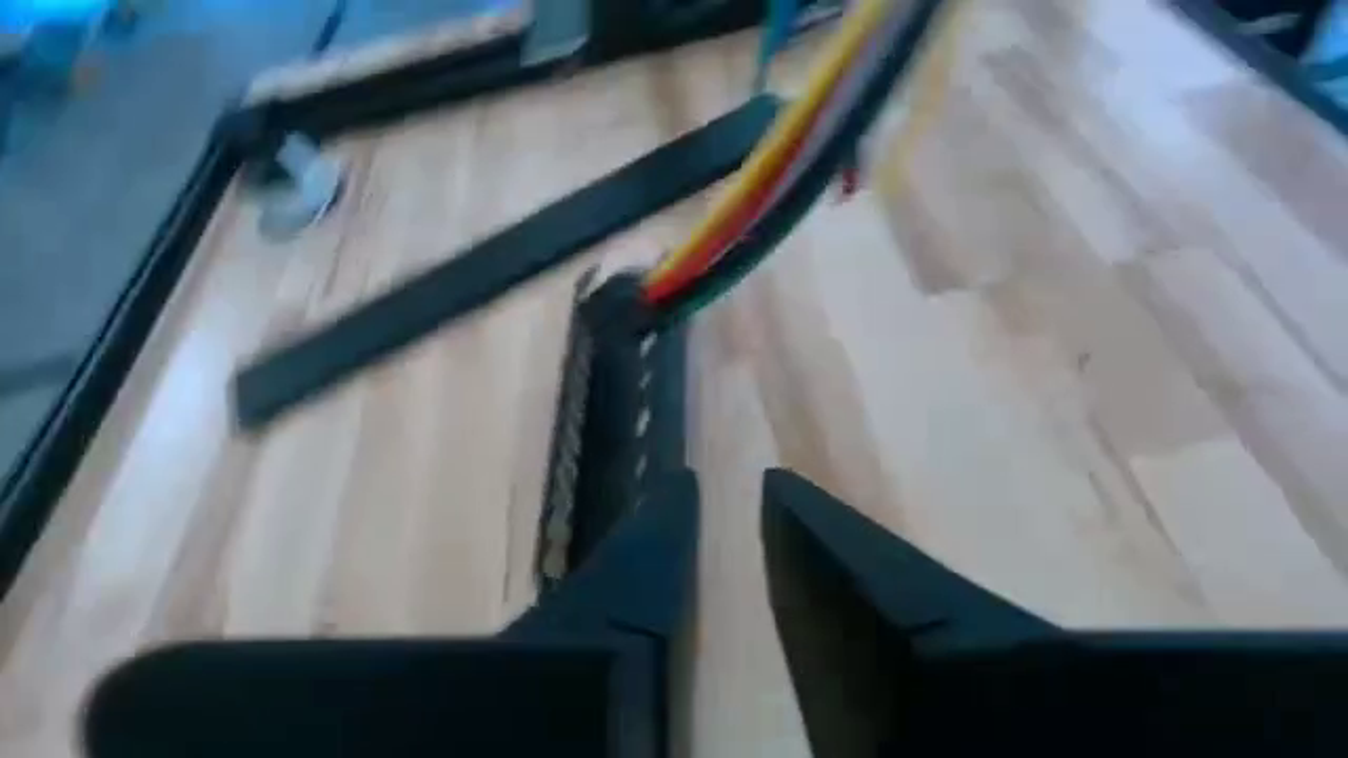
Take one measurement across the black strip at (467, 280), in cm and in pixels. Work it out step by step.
Physical size ≈ 38.6 cm
Opposite edges: (236, 405), (771, 118)
Size in the image = √((771 − 236)² + (405 − 118)²) = 607 px
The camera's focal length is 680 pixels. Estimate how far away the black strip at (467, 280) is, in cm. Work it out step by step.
Distance = focal length × physical size / size in the image = 680 × 38.6 / 607 = 43.2 cm
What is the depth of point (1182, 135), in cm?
38.7
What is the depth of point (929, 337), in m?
0.34
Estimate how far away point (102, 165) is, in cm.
271.9
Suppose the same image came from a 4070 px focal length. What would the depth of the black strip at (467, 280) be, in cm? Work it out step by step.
Distance = focal length × physical size / size in the image = 4070 × 38.6 / 607 = 258.8 cm
